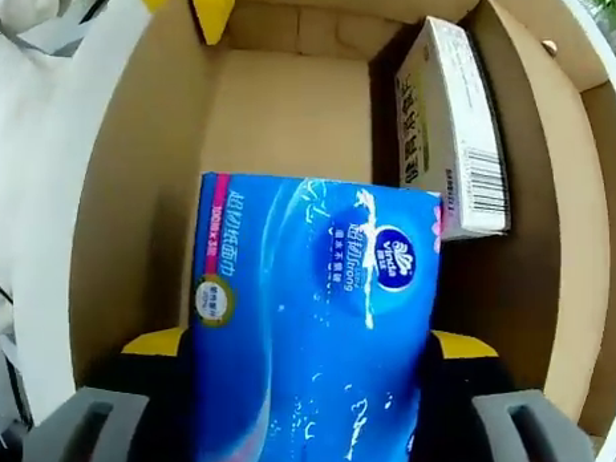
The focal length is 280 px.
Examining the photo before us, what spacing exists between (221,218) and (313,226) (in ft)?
0.103

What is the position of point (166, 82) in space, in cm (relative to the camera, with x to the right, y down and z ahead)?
(-5.8, -6.0, 9.2)

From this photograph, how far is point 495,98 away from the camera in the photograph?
10.1 cm

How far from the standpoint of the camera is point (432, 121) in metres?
0.114

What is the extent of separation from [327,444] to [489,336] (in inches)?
3.22

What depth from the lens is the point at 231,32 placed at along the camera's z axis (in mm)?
143

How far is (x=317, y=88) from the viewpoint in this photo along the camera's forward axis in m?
0.162

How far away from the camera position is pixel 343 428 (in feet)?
0.277

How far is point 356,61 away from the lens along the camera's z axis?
166 mm

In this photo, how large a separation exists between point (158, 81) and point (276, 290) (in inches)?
3.54

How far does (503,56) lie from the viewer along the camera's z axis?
89 millimetres

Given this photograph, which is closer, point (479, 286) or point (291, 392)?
point (291, 392)

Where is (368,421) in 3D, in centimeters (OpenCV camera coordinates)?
(2.3, 7.2, 8.6)

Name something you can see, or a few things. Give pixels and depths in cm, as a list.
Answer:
- cardboard shoe box (138, 150): 8.4 cm
- blue soft tissue pack (311, 323): 8.8 cm

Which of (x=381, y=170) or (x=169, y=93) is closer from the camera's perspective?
(x=169, y=93)

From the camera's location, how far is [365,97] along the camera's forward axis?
0.164m

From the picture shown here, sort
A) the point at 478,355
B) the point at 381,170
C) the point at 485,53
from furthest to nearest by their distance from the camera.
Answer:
the point at 381,170 > the point at 485,53 > the point at 478,355

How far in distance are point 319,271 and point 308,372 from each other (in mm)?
35
